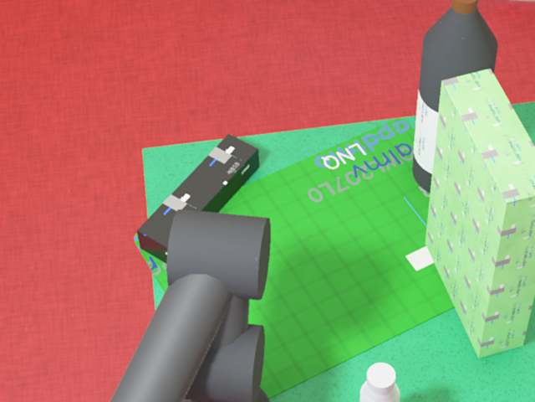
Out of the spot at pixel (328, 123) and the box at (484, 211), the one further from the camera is the spot at pixel (328, 123).
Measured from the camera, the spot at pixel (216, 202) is 5ft away.
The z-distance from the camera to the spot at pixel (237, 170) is 5ft.
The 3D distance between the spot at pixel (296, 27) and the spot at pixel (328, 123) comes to 1ft.
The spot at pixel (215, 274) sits 4ft from the camera.
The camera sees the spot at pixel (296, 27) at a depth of 10ft.
